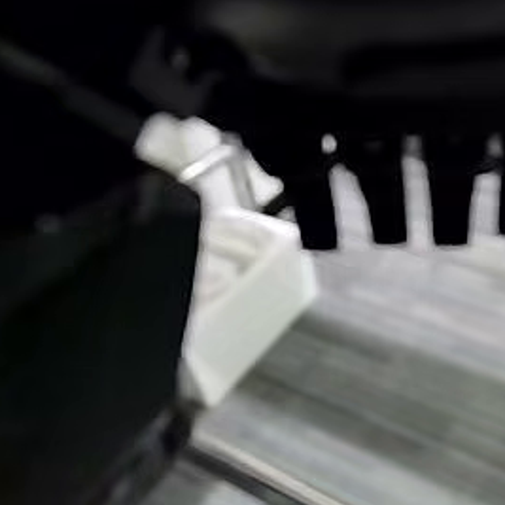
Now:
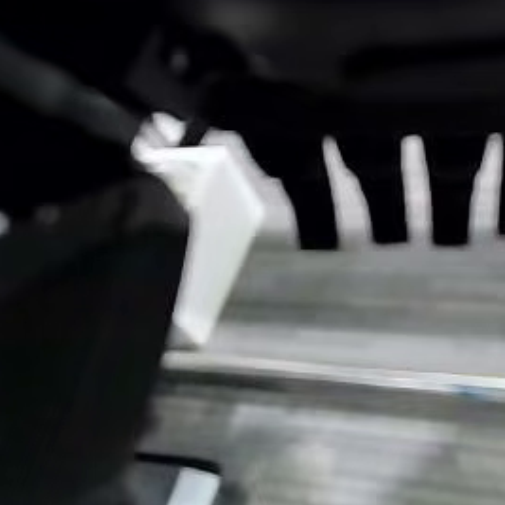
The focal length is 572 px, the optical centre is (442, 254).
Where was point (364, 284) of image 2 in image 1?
[384, 401]
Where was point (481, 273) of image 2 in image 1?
[502, 433]
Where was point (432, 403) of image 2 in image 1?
out of view
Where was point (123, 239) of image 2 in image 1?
on the gripper
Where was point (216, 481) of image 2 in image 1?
out of view
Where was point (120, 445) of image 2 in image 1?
on the gripper
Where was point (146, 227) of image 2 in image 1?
on the gripper
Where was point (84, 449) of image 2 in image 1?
on the gripper
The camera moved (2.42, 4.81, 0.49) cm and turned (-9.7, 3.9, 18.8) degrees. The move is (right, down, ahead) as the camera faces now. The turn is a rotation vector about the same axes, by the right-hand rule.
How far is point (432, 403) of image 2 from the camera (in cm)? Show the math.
Match in image 1: out of view, so can't triangulate
Depth ≈ 63.4 cm
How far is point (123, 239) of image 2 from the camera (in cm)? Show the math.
Match in image 1: it moves with the camera, so can't triangulate
Depth ≈ 6.3 cm
